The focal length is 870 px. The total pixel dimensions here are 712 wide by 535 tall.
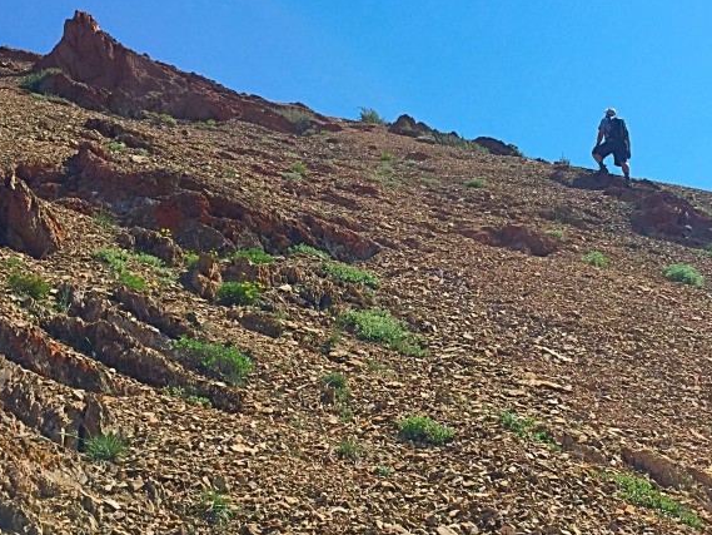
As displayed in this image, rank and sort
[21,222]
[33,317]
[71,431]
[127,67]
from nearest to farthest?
[71,431] < [33,317] < [21,222] < [127,67]

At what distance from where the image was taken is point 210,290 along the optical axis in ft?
37.0

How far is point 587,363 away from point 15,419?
7.16 metres

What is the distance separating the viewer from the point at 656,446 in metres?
9.47

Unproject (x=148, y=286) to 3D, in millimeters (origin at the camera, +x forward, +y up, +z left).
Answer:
(10705, -211, 2443)

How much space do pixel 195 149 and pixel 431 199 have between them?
5.24 m

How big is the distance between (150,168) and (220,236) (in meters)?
2.94

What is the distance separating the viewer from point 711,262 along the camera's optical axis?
1821cm

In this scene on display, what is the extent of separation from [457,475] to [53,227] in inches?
241

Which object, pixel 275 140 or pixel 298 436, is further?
pixel 275 140

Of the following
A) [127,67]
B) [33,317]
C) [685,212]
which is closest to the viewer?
[33,317]

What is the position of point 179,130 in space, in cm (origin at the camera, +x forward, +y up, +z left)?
(2173, 335, 428)

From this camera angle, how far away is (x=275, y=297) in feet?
38.0

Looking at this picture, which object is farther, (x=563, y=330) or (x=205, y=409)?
(x=563, y=330)

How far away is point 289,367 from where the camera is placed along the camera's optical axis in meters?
9.93

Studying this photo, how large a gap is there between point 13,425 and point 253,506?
6.52 feet

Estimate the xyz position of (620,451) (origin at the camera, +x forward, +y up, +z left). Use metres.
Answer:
(9.23, -1.96, -2.82)

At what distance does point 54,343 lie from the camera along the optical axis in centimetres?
854

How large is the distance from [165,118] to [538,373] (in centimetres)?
1505

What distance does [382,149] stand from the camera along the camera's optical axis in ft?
83.5

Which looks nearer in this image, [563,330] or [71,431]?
[71,431]

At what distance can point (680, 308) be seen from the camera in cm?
1461

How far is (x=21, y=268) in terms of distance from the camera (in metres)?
10.1
